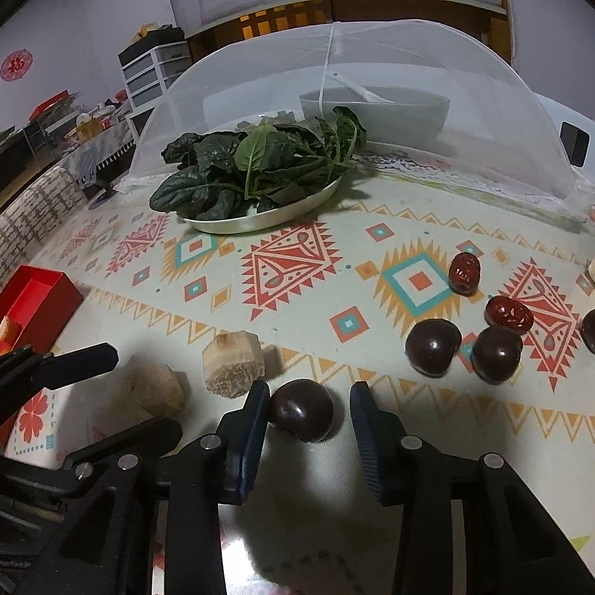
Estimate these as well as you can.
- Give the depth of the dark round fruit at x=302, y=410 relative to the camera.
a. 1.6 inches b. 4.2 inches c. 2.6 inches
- b
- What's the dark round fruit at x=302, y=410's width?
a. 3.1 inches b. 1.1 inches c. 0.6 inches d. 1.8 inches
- b
